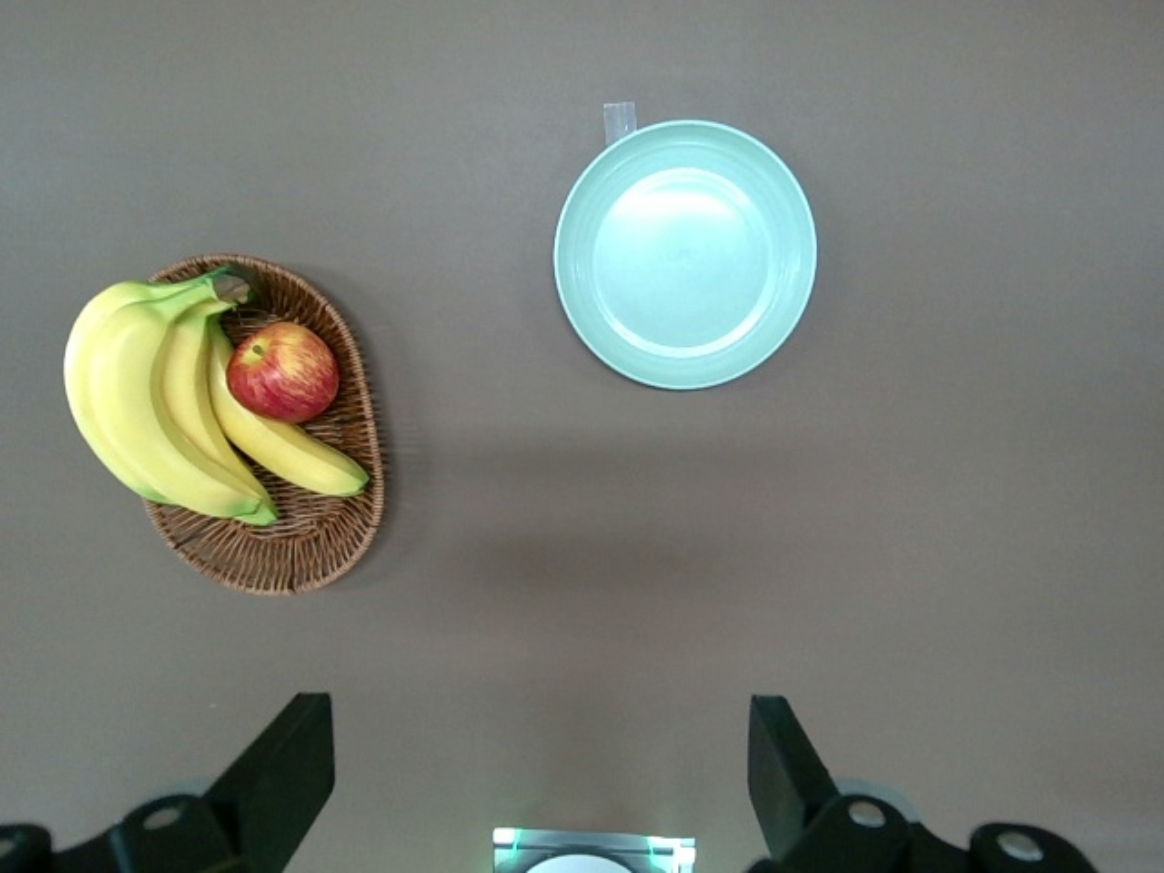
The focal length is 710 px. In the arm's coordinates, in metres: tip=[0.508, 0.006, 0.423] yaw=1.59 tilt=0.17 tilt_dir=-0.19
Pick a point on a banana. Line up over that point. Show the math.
Banana: pixel (280, 446)
Where the gripper would land: (592, 389)
Offset right in the image: about -0.239 m
Offset up in the image: about -0.029 m
Image right, in the arm's axes = (cos(yaw), sin(yaw)) = (cos(1.59), sin(1.59)) = (-0.019, 1.000)
Image up, in the arm's axes = (-sin(yaw), cos(yaw)) = (-1.000, -0.019)
Move = offset right * image right + offset up * image up = -0.239 * (-0.019, 1.000) + (-0.029) * (-1.000, -0.019) = (0.034, -0.238) m
Target = tip + move = (0.508, 0.006) + (0.034, -0.238) = (0.542, -0.232) m
Length of the move = sqrt(0.034^2 + (-0.238)^2) = 0.240 m
Lined up before the move (within 0.02 m)? 0.240 >= 0.02, so no
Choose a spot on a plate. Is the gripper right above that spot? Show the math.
Plate: pixel (684, 240)
Where the gripper would land: (592, 389)
Offset right in the image: about 0.074 m
Offset up in the image: about 0.116 m
Image right, in the arm's axes = (cos(yaw), sin(yaw)) = (cos(1.59), sin(1.59)) = (-0.019, 1.000)
Image up, in the arm's axes = (-sin(yaw), cos(yaw)) = (-1.000, -0.019)
Move = offset right * image right + offset up * image up = 0.074 * (-0.019, 1.000) + 0.116 * (-1.000, -0.019) = (-0.117, 0.072) m
Target = tip + move = (0.508, 0.006) + (-0.117, 0.072) = (0.391, 0.078) m
Length of the move = sqrt((-0.117)^2 + 0.072^2) = 0.137 m
Lined up (within 0.02 m)? 0.137 >= 0.02, so no
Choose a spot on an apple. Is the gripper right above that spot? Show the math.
Apple: pixel (280, 371)
Where the gripper would land: (592, 389)
Offset right in the image: about -0.221 m
Offset up in the image: about 0.030 m
Image right, in the arm's axes = (cos(yaw), sin(yaw)) = (cos(1.59), sin(1.59)) = (-0.019, 1.000)
Image up, in the arm's axes = (-sin(yaw), cos(yaw)) = (-1.000, -0.019)
Move = offset right * image right + offset up * image up = -0.221 * (-0.019, 1.000) + 0.030 * (-1.000, -0.019) = (-0.026, -0.222) m
Target = tip + move = (0.508, 0.006) + (-0.026, -0.222) = (0.482, -0.216) m
Length of the move = sqrt((-0.026)^2 + (-0.222)^2) = 0.224 m
Lined up (within 0.02 m)? 0.224 >= 0.02, so no
